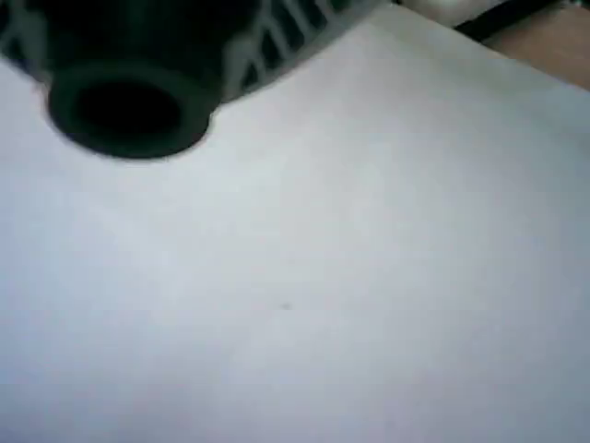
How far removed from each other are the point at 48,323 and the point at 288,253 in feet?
0.448

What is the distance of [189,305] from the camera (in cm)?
22.5

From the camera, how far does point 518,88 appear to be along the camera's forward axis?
0.625ft

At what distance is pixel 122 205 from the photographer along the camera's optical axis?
20.6cm

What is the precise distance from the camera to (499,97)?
192 millimetres

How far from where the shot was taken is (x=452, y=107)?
0.193 metres

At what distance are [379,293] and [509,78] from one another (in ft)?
0.398

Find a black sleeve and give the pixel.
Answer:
(130, 111)

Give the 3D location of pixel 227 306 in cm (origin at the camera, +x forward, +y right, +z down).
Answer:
(22.6, -4.2, 4.6)

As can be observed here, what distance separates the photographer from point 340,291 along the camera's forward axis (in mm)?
225

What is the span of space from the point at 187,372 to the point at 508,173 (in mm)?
203

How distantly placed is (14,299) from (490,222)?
0.253 m

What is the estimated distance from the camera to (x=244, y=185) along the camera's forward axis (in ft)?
0.669

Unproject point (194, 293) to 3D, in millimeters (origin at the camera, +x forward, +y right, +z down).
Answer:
(223, -60, 39)

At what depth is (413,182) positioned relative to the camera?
0.205 meters
